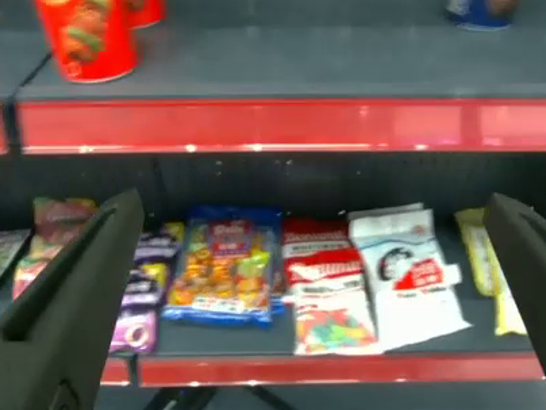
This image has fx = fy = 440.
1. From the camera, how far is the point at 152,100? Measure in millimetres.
354mm
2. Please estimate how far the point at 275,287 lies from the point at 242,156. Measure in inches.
8.9in
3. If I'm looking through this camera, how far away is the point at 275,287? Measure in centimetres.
69.7cm
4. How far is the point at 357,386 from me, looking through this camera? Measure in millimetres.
987mm
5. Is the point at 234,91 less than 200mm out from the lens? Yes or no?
no
